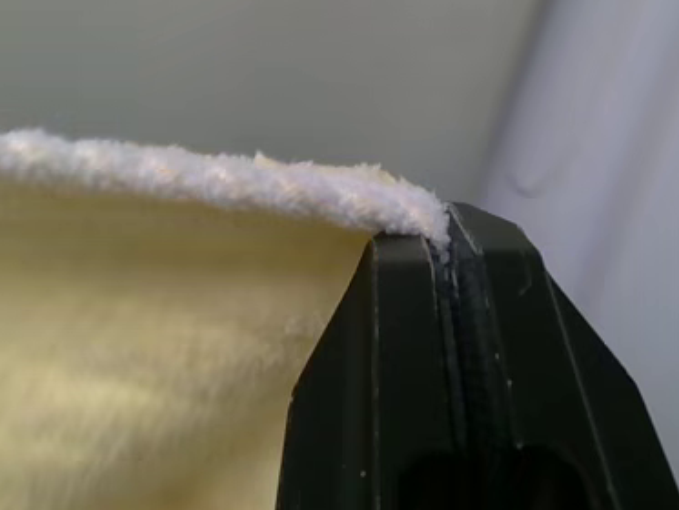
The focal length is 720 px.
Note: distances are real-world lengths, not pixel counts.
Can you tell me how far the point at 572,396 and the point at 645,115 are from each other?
755 millimetres

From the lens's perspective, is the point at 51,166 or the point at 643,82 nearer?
the point at 51,166

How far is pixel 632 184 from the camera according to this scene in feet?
2.481

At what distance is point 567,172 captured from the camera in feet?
2.691

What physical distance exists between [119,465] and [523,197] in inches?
32.60

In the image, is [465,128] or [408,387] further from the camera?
[465,128]

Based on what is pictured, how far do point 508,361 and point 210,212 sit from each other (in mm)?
38

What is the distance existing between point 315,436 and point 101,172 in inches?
1.52

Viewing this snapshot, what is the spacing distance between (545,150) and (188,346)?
0.804 m

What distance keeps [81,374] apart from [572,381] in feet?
0.215

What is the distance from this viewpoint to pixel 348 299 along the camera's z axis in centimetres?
7.8

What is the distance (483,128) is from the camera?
934 mm

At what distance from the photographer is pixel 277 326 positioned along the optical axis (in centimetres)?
9.6

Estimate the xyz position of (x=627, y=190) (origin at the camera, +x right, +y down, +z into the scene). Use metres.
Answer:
(0.310, -0.070, 0.761)

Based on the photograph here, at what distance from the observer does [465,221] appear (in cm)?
8.7

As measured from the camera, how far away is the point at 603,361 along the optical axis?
2.72 inches

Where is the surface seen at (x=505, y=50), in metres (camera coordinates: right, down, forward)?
(0.210, -0.261, 0.890)

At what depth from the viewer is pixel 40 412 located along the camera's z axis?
0.100 m

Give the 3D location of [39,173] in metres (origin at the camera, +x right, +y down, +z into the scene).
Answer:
(-0.034, -0.009, 0.081)

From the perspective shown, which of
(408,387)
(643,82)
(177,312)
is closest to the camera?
(408,387)

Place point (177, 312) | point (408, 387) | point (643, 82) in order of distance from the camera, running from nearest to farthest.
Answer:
point (408, 387) → point (177, 312) → point (643, 82)

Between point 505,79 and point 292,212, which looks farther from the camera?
point 505,79

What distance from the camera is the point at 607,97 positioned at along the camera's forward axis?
0.770m
